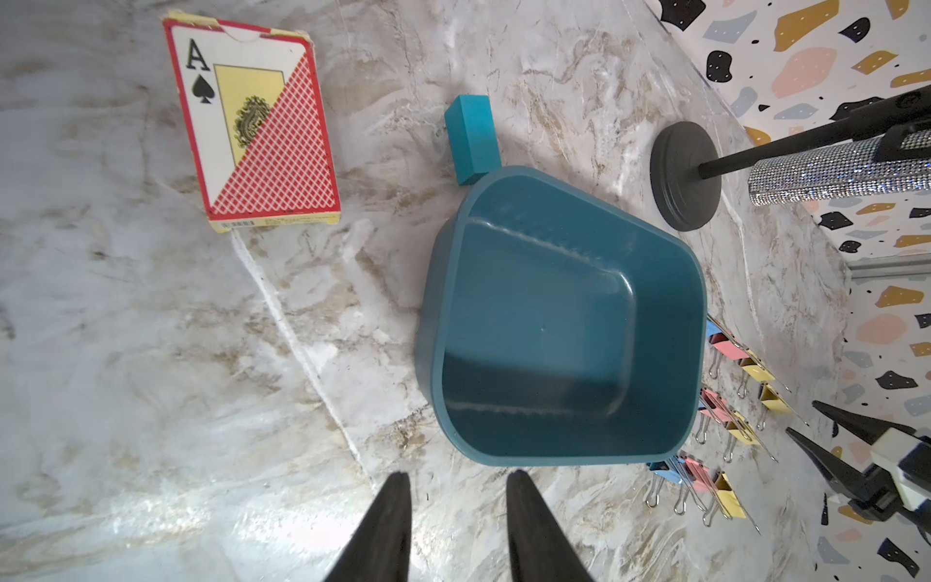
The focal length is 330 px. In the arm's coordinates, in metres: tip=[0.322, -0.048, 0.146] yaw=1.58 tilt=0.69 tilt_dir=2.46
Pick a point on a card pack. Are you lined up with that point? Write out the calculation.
Card pack: pixel (253, 127)
Where the gripper would land if lowered vertically: (364, 393)
Gap right in the picture ~ -0.063 m
Gap up in the picture ~ 0.141 m
Picture right, in the arm's axes = (cos(yaw), sin(yaw)) = (cos(1.58), sin(1.58)) = (-0.009, 1.000)
Picture up, in the arm's axes = (-sin(yaw), cos(yaw)) = (-1.000, -0.009)
Move = gap right * picture right + gap up * picture up = -0.063 * (-0.009, 1.000) + 0.141 * (-1.000, -0.009) = (-0.140, -0.064) m
Target = tip + move = (0.322, -0.048) + (-0.140, -0.064) = (0.182, -0.112) m
Length of the move = sqrt((-0.140)**2 + (-0.064)**2) = 0.154 m
Lined up (within 0.02 m)? 0.154 >= 0.02, so no
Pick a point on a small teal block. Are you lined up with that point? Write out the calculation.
Small teal block: pixel (471, 139)
Where the gripper would land if lowered vertically: (364, 393)
Gap right in the picture ~ 0.064 m
Gap up in the picture ~ 0.161 m
Picture right, in the arm's axes = (cos(yaw), sin(yaw)) = (cos(1.58), sin(1.58)) = (-0.009, 1.000)
Picture up, in the arm's axes = (-sin(yaw), cos(yaw)) = (-1.000, -0.009)
Move = gap right * picture right + gap up * picture up = 0.064 * (-0.009, 1.000) + 0.161 * (-1.000, -0.009) = (-0.162, 0.063) m
Target = tip + move = (0.322, -0.048) + (-0.162, 0.063) = (0.160, 0.015) m
Length of the move = sqrt((-0.162)**2 + 0.063**2) = 0.174 m
Lined up (within 0.02 m)? 0.174 >= 0.02, so no
